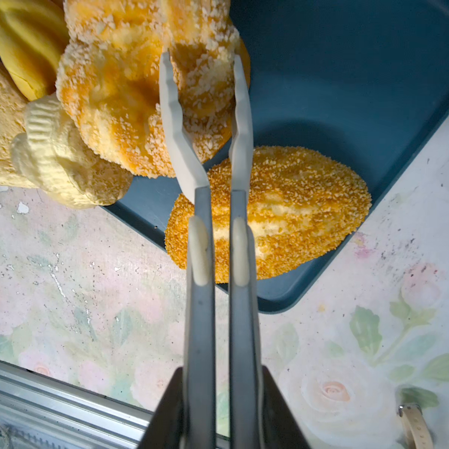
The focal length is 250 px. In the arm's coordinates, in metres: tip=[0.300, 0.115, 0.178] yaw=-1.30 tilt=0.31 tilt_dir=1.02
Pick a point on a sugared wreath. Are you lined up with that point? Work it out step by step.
Sugared wreath: pixel (120, 97)
Where the gripper would land: (250, 247)
Error right in the picture ~ -0.066 m
Error up in the picture ~ 0.107 m
Picture right, in the arm's axes = (cos(yaw), sin(yaw)) = (cos(-1.30), sin(-1.30)) = (0.267, -0.964)
Picture up, in the arm's axes = (-sin(yaw), cos(yaw)) = (0.964, 0.267)
Move = error right * picture right + error up * picture up = -0.066 * (0.267, -0.964) + 0.107 * (0.964, 0.267) = (0.086, 0.092) m
New position = tip + move = (0.300, 0.115) + (0.086, 0.092) = (0.386, 0.207) m
Length of the move = sqrt(0.086**2 + 0.092**2) = 0.126 m
Lined up (within 0.02 m)? 0.126 >= 0.02, so no
